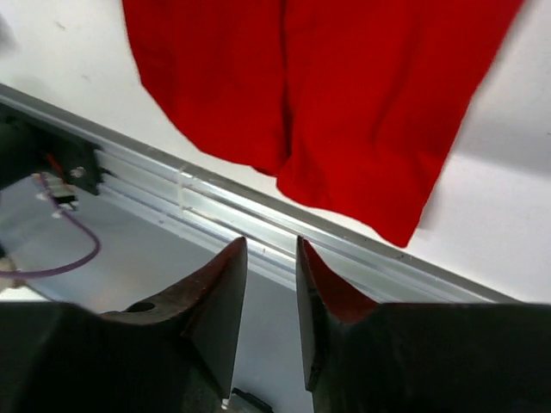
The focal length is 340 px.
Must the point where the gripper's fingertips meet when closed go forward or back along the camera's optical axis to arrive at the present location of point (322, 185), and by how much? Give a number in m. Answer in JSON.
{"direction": "forward", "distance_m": 0.080}

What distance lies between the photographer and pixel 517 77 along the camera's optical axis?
0.519 feet

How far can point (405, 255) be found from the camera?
0.25 m

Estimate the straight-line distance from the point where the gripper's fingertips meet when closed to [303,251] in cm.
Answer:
2.7

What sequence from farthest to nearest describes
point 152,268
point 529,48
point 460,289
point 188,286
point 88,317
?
1. point 152,268
2. point 460,289
3. point 529,48
4. point 188,286
5. point 88,317

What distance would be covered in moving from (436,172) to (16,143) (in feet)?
1.32

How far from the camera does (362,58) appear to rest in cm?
17.3

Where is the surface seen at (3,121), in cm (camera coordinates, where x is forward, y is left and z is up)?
(36.1, 30.1, 9.0)

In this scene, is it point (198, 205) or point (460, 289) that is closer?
point (460, 289)

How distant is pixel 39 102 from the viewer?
1.143 ft

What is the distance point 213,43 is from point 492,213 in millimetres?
198

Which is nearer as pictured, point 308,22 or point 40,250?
point 308,22

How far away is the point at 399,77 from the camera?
0.564ft

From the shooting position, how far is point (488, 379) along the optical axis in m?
0.03

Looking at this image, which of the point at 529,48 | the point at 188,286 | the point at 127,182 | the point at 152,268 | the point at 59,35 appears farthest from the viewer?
the point at 152,268

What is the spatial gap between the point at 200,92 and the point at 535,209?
0.715ft

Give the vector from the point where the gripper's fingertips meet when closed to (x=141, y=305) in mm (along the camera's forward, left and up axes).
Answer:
(-71, 27, -5)

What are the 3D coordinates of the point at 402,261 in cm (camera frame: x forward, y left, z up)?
(25.3, -9.0, -4.3)

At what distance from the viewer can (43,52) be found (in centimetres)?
30.1

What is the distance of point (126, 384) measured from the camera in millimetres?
48

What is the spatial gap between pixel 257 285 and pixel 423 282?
17.0cm

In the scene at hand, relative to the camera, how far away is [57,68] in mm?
304

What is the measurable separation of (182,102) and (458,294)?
0.24 metres

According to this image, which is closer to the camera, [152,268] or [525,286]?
[525,286]

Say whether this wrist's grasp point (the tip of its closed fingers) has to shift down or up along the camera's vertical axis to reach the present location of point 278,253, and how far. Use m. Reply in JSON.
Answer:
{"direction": "down", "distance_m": 0.026}

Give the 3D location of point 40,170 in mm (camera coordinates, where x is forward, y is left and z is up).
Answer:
(384, 277, 39)

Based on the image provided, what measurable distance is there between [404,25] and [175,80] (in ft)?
0.49
